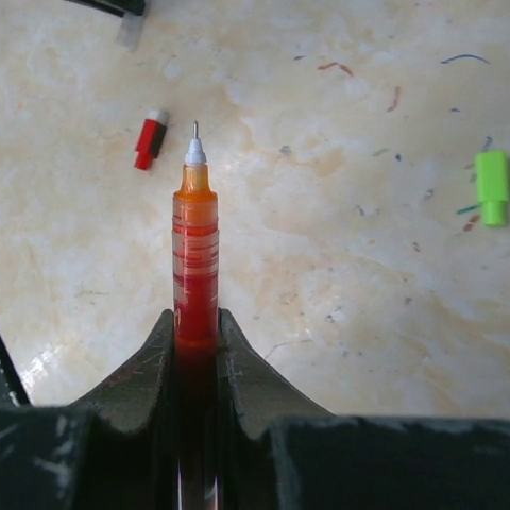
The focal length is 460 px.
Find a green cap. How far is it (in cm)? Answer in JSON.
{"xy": [493, 185], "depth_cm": 21.4}
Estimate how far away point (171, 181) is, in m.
0.31
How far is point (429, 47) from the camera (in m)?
0.24
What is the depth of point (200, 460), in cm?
10.9
